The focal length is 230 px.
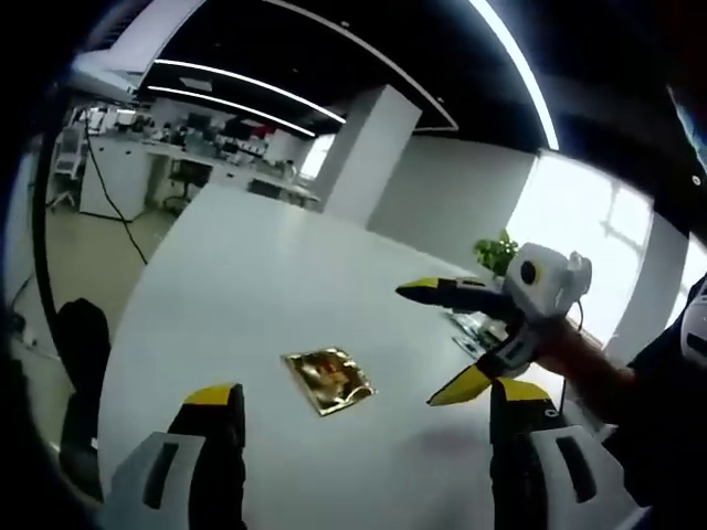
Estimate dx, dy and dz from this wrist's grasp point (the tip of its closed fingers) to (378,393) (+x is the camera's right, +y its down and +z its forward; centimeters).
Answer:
(1.5, 5.2, 6.6)

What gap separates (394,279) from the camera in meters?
0.57

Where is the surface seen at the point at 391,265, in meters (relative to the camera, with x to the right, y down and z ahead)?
(0.083, -0.039, 0.710)

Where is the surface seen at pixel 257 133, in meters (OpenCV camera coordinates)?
(-2.697, -3.686, 4.653)

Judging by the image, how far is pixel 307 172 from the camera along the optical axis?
521.7 cm

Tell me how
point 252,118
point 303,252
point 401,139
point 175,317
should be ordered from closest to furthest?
point 175,317 → point 303,252 → point 401,139 → point 252,118

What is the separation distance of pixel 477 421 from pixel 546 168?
3.15 metres

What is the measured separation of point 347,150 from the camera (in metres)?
2.71

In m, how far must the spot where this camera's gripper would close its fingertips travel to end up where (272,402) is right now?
0.07

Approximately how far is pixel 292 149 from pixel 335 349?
6480 millimetres

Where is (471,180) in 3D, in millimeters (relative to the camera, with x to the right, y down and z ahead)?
(1463, -1342, 2775)

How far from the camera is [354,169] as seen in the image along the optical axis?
2787 millimetres

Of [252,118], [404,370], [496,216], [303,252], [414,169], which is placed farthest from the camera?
[252,118]

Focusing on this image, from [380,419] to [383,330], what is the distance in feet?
0.49

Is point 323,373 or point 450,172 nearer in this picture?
point 323,373

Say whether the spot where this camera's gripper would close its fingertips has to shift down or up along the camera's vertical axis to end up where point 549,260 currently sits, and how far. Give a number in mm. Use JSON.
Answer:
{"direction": "up", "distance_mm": 67}

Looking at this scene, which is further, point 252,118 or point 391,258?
point 252,118

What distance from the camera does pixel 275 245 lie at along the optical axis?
422 mm

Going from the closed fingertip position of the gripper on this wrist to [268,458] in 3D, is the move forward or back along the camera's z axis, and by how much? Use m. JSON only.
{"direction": "back", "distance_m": 0.029}

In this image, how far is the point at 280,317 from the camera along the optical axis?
0.23m

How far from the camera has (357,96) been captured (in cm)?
279.3

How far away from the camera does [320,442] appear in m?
0.12

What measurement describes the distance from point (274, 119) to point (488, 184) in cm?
526.3

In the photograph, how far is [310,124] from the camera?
4984mm

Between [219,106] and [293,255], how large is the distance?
6.02 meters

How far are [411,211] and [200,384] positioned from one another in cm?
363.3
